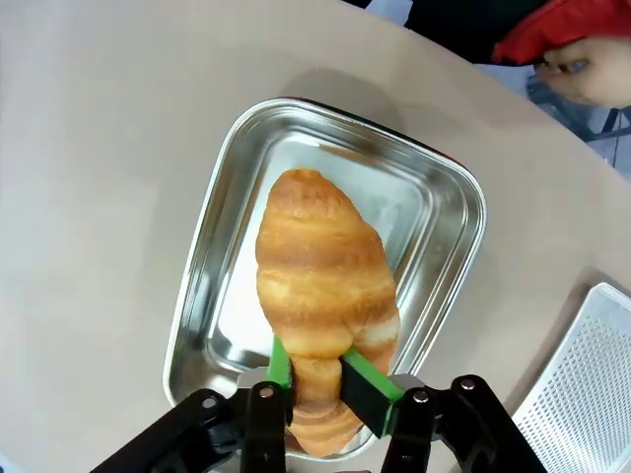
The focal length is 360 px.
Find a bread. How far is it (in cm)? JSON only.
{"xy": [325, 283], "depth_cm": 11.5}
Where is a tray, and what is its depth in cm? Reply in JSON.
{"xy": [415, 194], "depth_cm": 20.4}
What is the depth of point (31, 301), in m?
0.229
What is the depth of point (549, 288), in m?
0.225
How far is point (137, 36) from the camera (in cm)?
18.2
